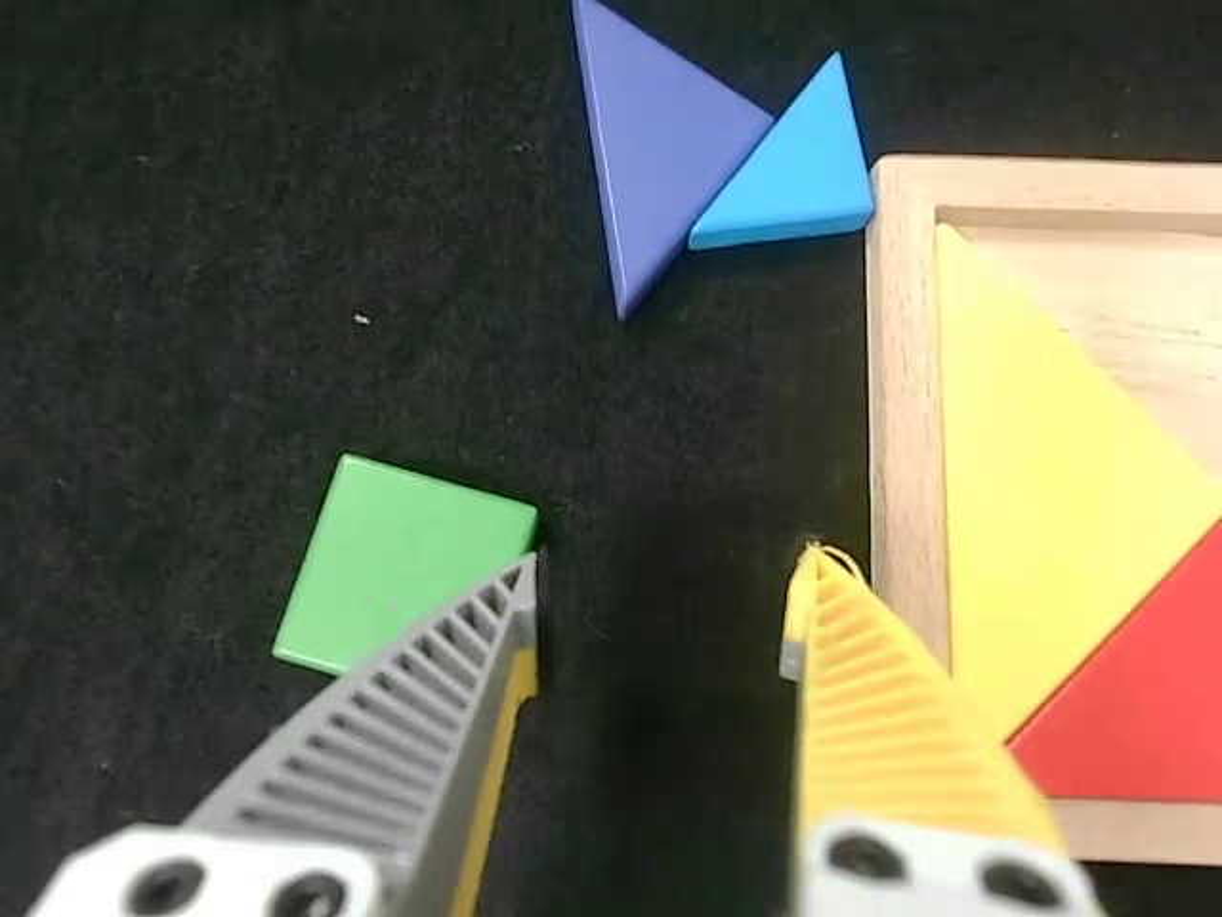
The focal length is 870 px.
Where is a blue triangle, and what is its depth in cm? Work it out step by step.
Position in the image: (793, 163)
Endpoints: (758, 146), (861, 229)
Span in pixels = sqrt((861 - 758)^2 + (229 - 146)^2) = 132 px
Real span ≈ 2.5 cm
Depth = focal length * real span / span in pixels = 870 * 2.5 / 132 = 16.5 cm
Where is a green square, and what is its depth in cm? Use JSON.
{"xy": [405, 562], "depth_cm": 14.5}
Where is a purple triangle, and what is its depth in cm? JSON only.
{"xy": [659, 144], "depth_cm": 16.2}
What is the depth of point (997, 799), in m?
0.082
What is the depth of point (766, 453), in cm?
15.8
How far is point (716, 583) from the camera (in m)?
0.153
